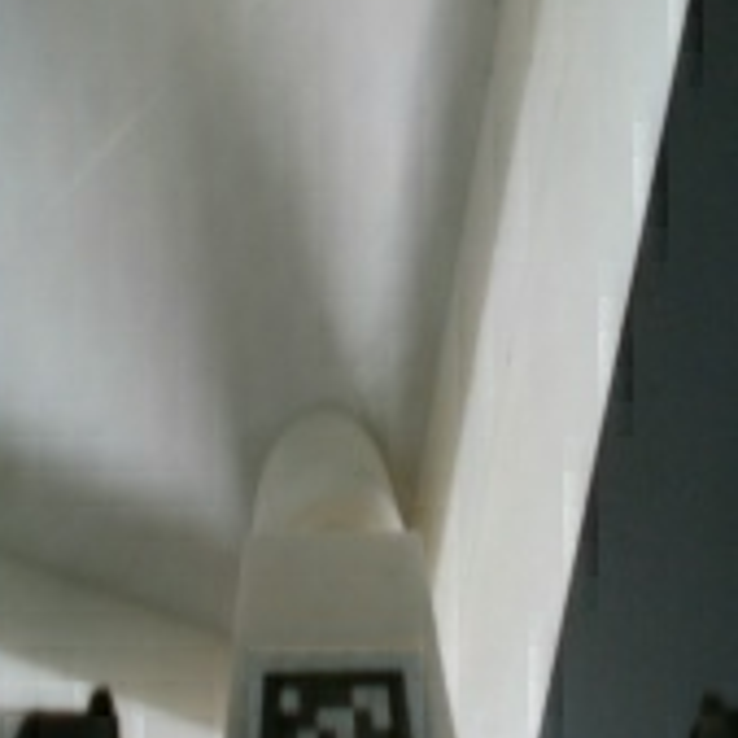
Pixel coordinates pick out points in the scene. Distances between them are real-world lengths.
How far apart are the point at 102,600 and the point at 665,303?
0.134 metres

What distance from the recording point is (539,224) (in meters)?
0.129

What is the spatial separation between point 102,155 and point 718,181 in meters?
0.138

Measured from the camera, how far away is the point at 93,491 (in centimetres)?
14.8

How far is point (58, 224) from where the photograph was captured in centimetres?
14.2

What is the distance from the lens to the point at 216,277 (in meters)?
0.147

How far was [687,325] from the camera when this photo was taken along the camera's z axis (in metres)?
0.167

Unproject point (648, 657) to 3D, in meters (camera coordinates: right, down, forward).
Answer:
(0.071, 0.041, 0.175)

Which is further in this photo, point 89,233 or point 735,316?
point 735,316

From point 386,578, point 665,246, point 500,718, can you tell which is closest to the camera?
point 386,578

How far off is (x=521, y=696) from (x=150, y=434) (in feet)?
0.276

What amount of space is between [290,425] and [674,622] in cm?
10.2

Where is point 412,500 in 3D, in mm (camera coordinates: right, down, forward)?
(10, 17, 158)

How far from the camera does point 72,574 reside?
0.149 meters

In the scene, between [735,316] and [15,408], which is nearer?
[15,408]

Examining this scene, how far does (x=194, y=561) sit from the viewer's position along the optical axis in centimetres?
15.3

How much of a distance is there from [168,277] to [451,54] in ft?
0.216

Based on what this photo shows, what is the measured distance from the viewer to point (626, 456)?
169mm

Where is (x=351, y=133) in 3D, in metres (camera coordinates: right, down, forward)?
(-0.004, -0.028, 0.147)

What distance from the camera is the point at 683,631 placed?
0.578ft

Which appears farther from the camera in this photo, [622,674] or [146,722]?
[622,674]

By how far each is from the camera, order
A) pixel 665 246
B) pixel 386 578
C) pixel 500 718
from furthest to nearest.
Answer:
pixel 665 246
pixel 500 718
pixel 386 578

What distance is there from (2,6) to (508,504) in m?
0.113
